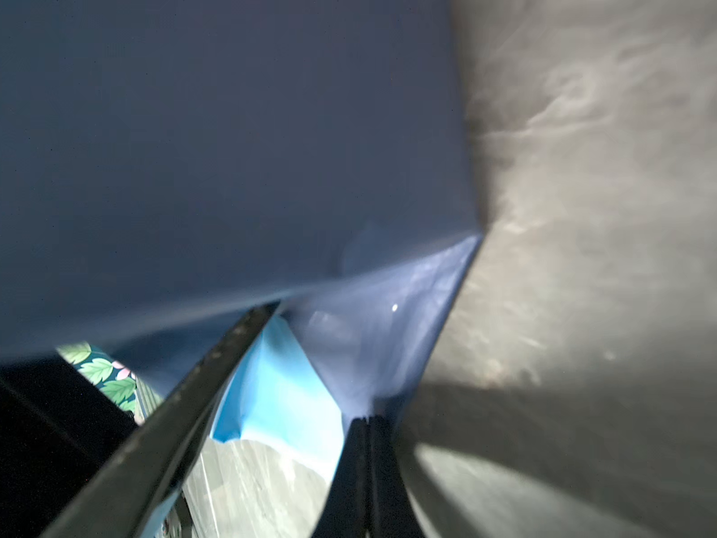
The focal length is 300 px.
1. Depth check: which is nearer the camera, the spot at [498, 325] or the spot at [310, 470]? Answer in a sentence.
The nearer one is the spot at [498, 325].
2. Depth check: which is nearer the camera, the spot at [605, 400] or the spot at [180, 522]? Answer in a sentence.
The nearer one is the spot at [605, 400].
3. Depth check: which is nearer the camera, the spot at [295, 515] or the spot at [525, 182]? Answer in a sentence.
The nearer one is the spot at [525, 182].
